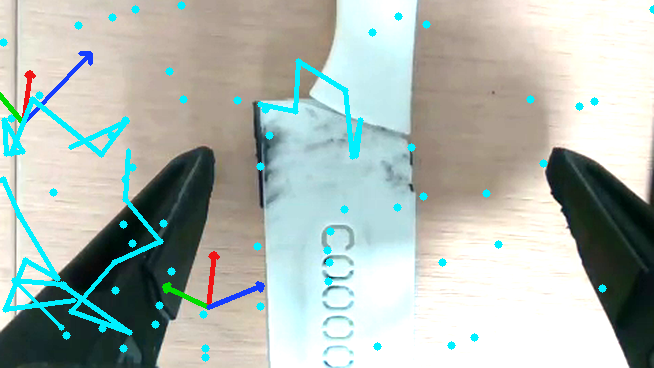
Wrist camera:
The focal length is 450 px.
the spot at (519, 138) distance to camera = 16.3cm
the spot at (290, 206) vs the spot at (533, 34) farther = The spot at (533, 34)
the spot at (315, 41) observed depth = 15.6cm
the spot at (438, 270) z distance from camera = 16.5cm
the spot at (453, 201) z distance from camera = 16.3cm
